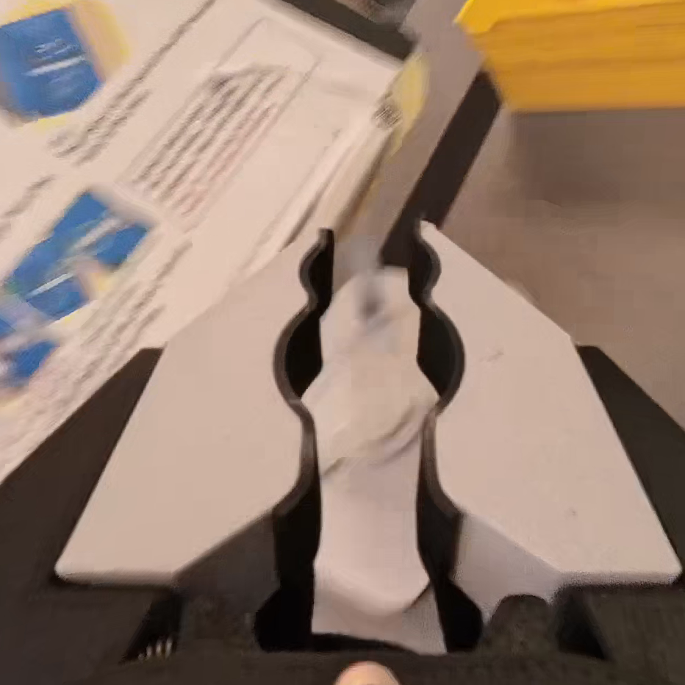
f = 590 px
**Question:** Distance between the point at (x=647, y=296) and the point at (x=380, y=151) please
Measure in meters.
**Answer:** 0.202

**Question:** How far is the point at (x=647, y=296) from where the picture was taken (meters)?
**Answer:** 0.362

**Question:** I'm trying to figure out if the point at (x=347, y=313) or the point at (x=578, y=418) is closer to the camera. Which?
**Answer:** point at (x=578, y=418)

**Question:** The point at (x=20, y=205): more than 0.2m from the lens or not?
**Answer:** Yes.

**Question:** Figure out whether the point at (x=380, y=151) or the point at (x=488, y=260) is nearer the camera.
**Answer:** point at (x=380, y=151)

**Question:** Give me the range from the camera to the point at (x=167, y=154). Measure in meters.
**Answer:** 0.278

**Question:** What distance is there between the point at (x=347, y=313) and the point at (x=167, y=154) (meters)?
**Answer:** 0.226

